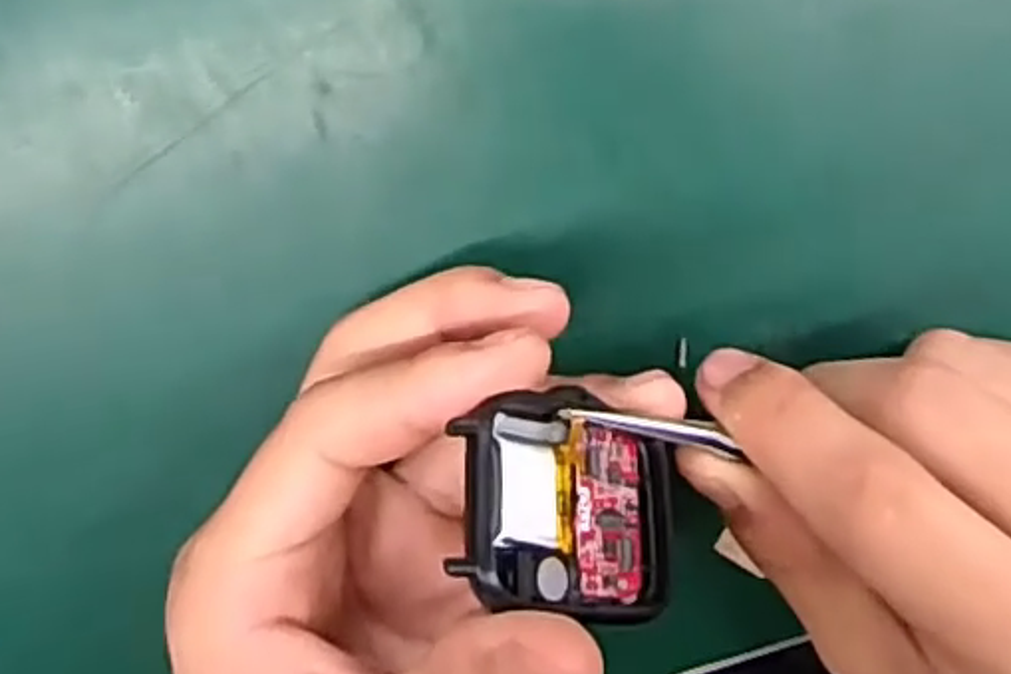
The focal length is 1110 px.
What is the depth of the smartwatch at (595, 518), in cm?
19.7
